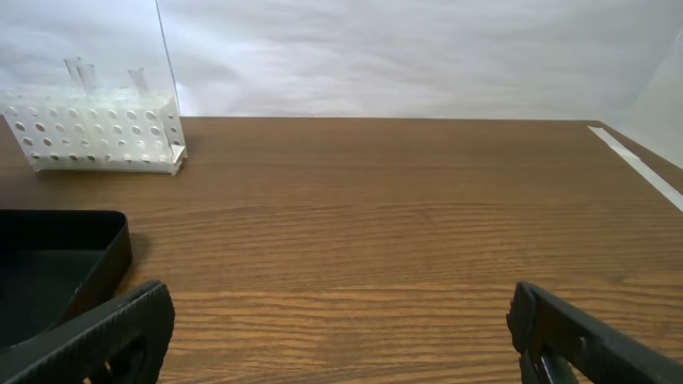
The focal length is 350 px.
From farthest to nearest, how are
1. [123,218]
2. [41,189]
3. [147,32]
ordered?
1. [147,32]
2. [41,189]
3. [123,218]

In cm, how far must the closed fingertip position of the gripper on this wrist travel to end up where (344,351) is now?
18.5

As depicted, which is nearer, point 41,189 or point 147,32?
point 41,189

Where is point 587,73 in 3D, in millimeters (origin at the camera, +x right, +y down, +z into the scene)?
(436, -218, 612)

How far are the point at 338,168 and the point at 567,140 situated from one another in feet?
1.352

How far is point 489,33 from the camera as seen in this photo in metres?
0.558

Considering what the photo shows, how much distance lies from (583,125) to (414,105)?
0.329 metres

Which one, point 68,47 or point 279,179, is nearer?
point 279,179

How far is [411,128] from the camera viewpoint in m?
0.599

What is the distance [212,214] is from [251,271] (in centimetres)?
10.0

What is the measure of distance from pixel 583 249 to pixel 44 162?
0.644 metres

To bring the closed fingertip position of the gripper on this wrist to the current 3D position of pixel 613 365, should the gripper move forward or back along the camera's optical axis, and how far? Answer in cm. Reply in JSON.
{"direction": "back", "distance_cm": 3.8}

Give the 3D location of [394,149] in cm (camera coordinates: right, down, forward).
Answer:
(8.0, -7.0, 53.3)

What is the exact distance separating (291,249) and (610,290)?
0.304 m

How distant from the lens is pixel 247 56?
54.7 centimetres

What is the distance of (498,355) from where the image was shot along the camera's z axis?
0.264 m

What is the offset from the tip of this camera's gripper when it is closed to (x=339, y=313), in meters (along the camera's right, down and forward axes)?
(-0.002, 0.069, 0.191)

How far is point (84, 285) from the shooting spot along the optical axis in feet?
0.810

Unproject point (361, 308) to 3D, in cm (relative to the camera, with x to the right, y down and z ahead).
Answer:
(1.6, 9.5, 29.3)

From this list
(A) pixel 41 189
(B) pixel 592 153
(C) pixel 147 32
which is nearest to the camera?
(A) pixel 41 189

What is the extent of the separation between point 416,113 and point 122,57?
0.489m

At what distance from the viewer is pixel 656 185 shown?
0.485 meters

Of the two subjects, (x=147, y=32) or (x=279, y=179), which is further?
(x=147, y=32)

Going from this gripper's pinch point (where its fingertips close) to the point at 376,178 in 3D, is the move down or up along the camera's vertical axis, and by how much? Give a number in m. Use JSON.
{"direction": "up", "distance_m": 0.051}

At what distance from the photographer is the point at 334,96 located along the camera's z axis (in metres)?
0.599

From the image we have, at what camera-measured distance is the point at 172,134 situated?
17.37 inches

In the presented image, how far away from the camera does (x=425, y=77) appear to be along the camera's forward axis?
592mm
